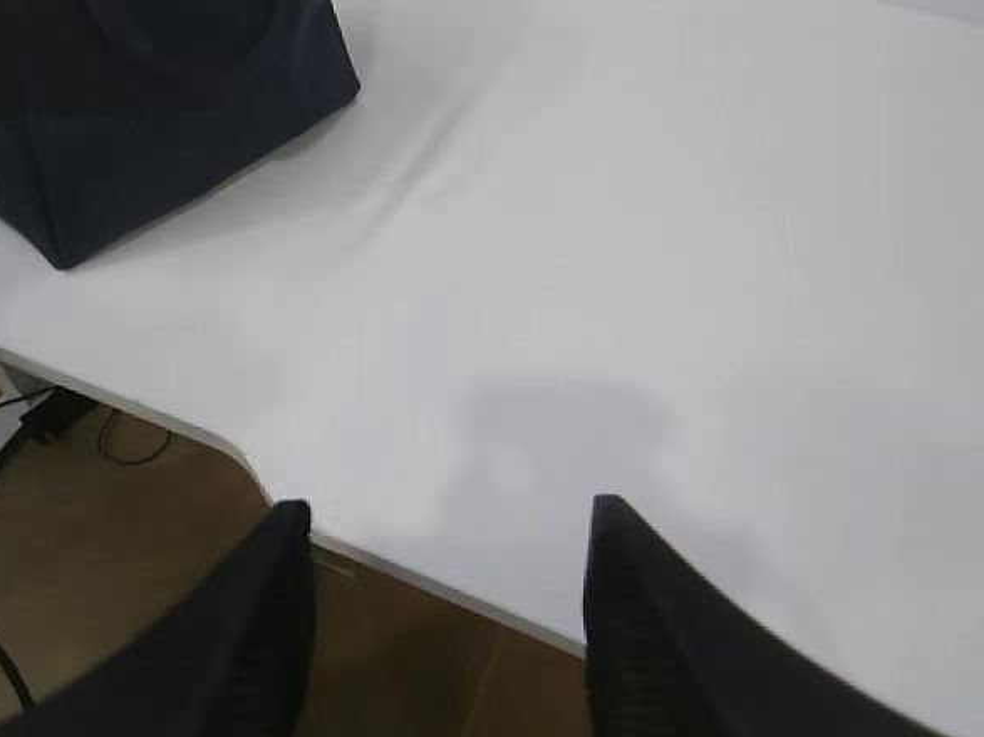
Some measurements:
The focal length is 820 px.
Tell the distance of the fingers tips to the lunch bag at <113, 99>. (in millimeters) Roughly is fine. 349 mm
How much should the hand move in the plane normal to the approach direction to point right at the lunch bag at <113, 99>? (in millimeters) 150 mm left, 28 mm up
